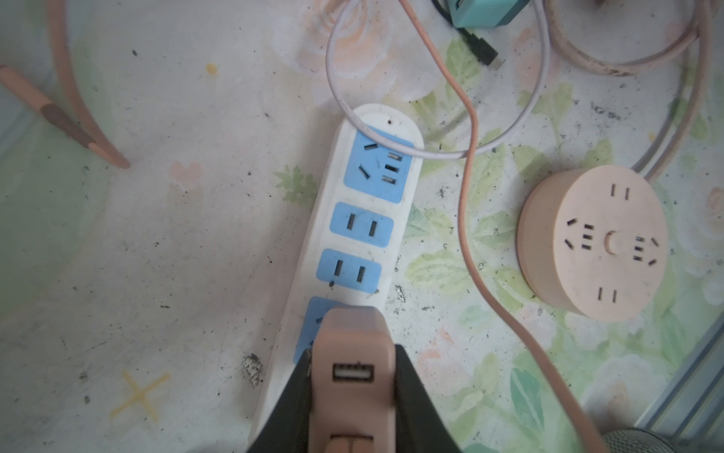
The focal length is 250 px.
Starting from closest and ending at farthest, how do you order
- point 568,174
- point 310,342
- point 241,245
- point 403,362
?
point 403,362, point 310,342, point 241,245, point 568,174

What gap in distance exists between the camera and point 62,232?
0.135m

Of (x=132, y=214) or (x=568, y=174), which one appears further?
(x=568, y=174)

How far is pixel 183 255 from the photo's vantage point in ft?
0.480

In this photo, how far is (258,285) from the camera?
0.154m

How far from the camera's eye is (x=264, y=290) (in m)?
0.155

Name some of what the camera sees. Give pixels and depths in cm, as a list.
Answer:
- white power strip (364,235): 13.8 cm
- pink plug block (353,333): 7.7 cm

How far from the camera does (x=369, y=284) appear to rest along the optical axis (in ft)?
0.454

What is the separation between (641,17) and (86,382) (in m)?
0.466

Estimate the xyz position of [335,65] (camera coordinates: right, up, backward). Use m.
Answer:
(-0.011, 0.092, -0.165)

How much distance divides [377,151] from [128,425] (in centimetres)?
19.7

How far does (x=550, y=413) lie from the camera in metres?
0.195

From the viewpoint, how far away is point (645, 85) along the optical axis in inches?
8.59

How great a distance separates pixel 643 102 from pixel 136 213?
387mm

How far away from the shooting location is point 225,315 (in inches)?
5.92

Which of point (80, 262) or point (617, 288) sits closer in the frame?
point (80, 262)

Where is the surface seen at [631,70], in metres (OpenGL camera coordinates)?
(0.216, 0.107, -0.197)

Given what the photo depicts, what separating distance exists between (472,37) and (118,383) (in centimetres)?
29.7
